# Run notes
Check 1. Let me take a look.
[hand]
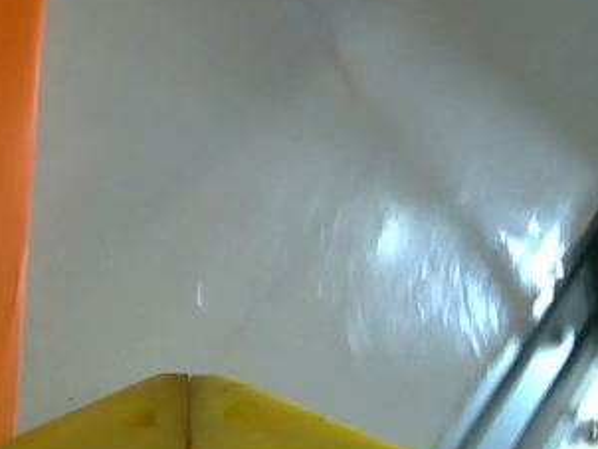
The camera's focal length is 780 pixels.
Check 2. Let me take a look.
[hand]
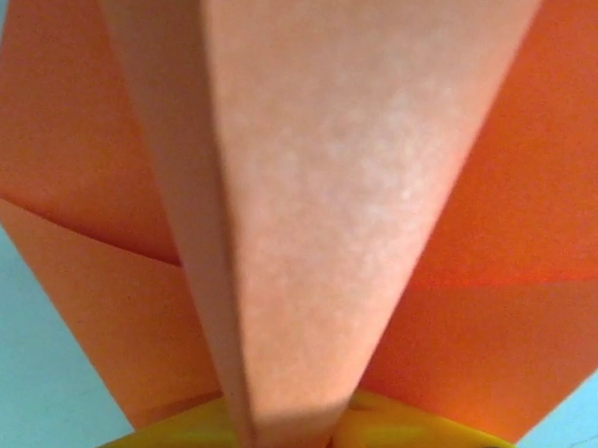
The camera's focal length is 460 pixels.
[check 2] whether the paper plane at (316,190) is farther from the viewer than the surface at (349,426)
no
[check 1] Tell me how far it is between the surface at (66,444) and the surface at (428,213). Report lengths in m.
About 0.153 m apart.
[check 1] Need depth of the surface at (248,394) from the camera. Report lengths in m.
Approximately 0.087 m.
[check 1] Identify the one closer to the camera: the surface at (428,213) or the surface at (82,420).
The surface at (82,420) is closer.
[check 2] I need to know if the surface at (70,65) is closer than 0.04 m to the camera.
no
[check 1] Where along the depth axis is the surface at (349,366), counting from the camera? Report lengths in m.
Its depth is about 0.198 m.
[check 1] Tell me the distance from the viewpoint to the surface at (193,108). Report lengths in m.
Somewhere near 0.142 m.
